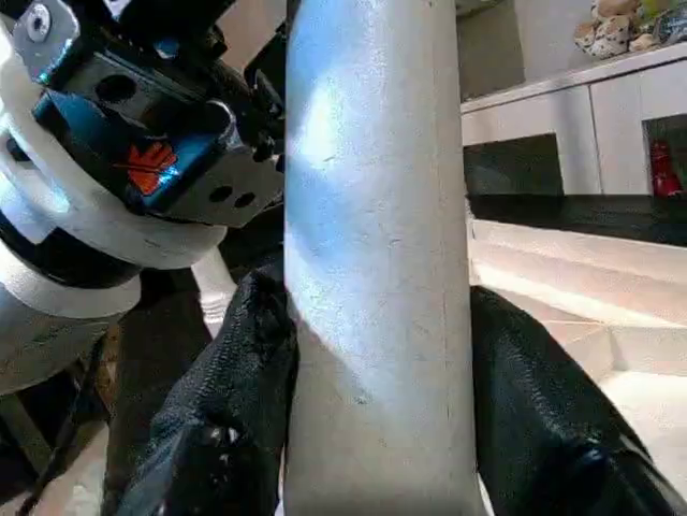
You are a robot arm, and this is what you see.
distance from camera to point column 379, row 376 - 80 millimetres.
